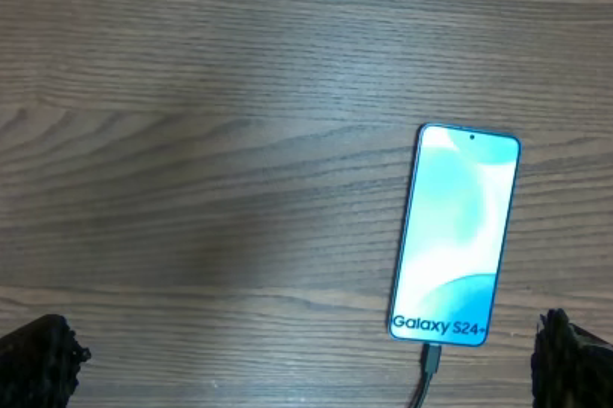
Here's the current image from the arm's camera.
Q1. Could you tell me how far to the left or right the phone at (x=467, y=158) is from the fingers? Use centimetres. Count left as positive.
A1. -11.0

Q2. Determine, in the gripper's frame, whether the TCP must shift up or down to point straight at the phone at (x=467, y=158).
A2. down

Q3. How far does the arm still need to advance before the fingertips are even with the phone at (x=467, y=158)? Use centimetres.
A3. 24.1

